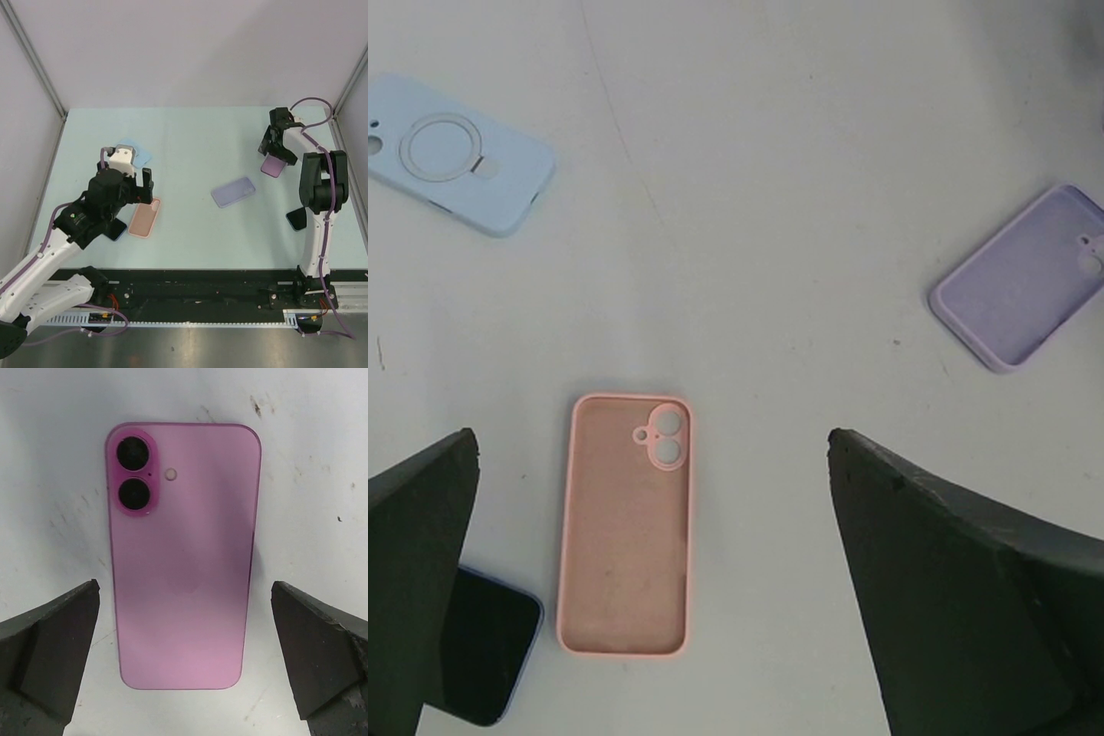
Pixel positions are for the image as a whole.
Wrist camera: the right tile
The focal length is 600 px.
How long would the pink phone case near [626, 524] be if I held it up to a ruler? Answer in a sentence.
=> The length of the pink phone case near [626, 524] is about 15.1 cm.
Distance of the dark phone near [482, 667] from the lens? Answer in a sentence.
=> The dark phone near [482, 667] appears at a camera distance of 32.8 cm.
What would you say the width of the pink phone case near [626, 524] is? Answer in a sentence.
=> The width across the pink phone case near [626, 524] works out to 7.6 cm.
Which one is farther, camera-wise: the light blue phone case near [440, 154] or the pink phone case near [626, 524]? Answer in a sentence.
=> Seen from the camera, of the light blue phone case near [440, 154] and the pink phone case near [626, 524] the further one is the light blue phone case.
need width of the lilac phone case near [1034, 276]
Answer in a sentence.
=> Side to side, the width of the lilac phone case near [1034, 276] is about 7.4 cm.
